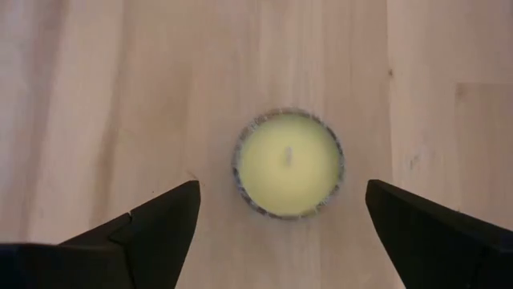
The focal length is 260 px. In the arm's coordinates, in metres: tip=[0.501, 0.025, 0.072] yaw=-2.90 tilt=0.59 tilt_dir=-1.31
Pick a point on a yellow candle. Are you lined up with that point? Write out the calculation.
Yellow candle: at (289, 163)
Going straight down, the gripper lands at: (278, 194)
Offset right in the picture ≈ 0.007 m
Offset up in the picture ≈ 0.018 m
Picture right, in the arm's axes = (cos(yaw), sin(yaw)) = (cos(-2.90), sin(-2.90)) = (-0.971, -0.239)
Picture up, in the arm's axes = (-sin(yaw), cos(yaw)) = (0.239, -0.971)
Move = offset right × picture right + offset up × picture up = 0.007 × (-0.971, -0.239) + 0.018 × (0.239, -0.971) = (-0.002, -0.019) m
Target = tip + move = (0.501, 0.025) + (-0.002, -0.019) = (0.499, 0.006) m
Distance to move = √((-0.002)² + (-0.019)²) = 0.019 m
Lined up (within 0.02 m)? 0.019 < 0.02, so yes
